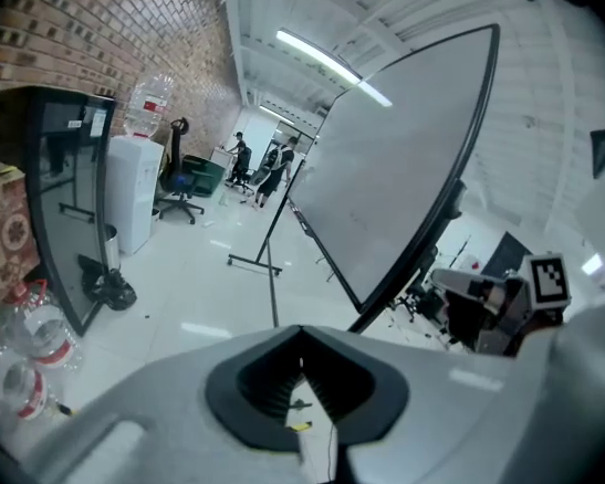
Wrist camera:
Locate a whiteboard with one point.
Answer: <386, 174>
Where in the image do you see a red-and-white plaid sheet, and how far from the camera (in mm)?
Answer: Not in view
